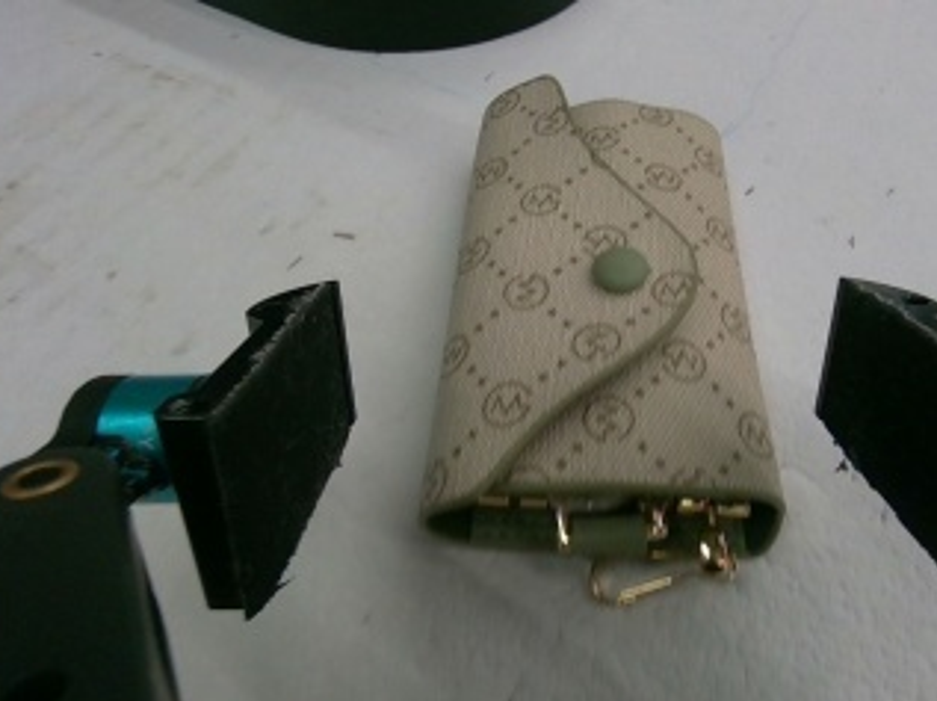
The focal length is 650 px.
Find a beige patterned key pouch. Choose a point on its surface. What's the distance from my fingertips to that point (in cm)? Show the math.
Where the fingertips would meet: pixel (584, 391), depth ≈ 11.2 cm
Beige patterned key pouch: pixel (601, 451), depth ≈ 10.4 cm
Ahead = object depth − fingertip depth = 10.4 − 11.2 = -0.8 cm
Right of the fingertips ≈ 0.2 cm
Down from the fingertips ≈ 0.9 cm
Distance = √(ahead² + right² + down²) = √((-0.8)² + 0.2² + 0.9²) = 1.2 cm
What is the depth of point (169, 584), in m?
0.114
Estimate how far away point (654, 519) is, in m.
0.108
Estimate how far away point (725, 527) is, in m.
0.114
